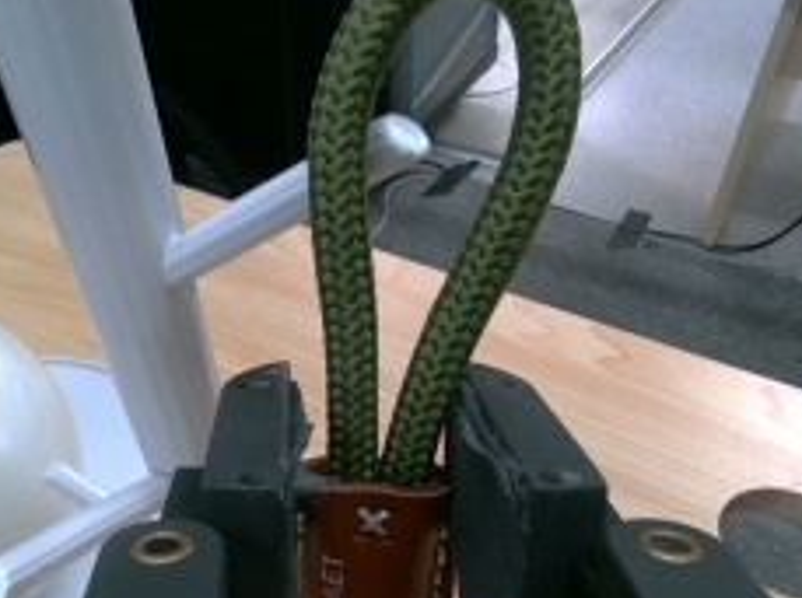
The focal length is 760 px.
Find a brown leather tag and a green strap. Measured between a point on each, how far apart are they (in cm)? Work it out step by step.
Brown leather tag: pixel (376, 561), depth ≈ 8.9 cm
Green strap: pixel (439, 368), depth ≈ 8.8 cm
Offset in the image plane ≈ 2.4 cm
Depth offset = 8.9 - 8.8 = 0.1 cm
Distance = √(offset in the image plane² + depth offset²) = √(2.4² + 0.1²) = 2.4 cm
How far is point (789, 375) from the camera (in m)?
1.201
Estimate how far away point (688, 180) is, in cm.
157.3
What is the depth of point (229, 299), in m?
0.416
